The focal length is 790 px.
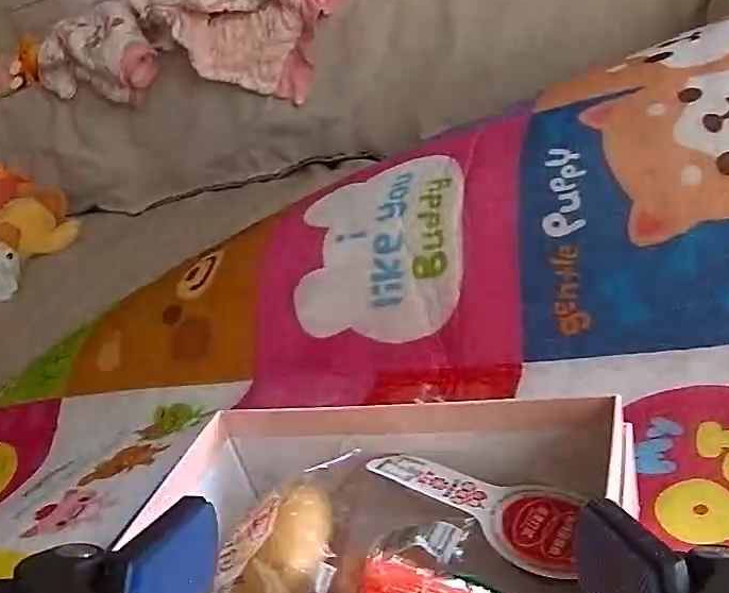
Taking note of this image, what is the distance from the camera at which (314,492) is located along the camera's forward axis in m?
0.333

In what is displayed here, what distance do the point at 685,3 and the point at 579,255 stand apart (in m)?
0.669

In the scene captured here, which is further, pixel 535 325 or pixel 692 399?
pixel 535 325

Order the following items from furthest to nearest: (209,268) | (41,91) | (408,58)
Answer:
(41,91) → (408,58) → (209,268)

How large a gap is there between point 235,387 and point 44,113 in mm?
1199

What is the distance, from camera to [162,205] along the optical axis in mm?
1407

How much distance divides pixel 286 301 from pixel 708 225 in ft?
0.951

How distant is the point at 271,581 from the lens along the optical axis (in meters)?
0.298

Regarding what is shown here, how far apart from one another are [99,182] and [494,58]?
840mm

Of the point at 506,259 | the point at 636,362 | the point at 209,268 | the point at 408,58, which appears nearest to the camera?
the point at 636,362

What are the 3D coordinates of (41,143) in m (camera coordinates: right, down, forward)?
(-0.677, -0.322, 1.546)

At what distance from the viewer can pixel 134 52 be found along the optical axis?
4.244ft

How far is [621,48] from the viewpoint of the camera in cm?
100.3

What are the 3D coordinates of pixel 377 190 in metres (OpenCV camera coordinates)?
(0.009, -0.076, 0.565)

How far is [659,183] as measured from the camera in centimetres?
44.9

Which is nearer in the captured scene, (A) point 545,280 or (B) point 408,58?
(A) point 545,280

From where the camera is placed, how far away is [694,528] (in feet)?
1.036

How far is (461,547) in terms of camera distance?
0.299 m

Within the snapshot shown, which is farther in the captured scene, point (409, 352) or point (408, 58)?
point (408, 58)

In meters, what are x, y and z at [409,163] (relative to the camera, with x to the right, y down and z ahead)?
(0.032, -0.097, 0.570)

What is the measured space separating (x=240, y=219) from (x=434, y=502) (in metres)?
0.917

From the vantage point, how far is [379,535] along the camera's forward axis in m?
0.312

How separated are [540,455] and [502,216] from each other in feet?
0.650
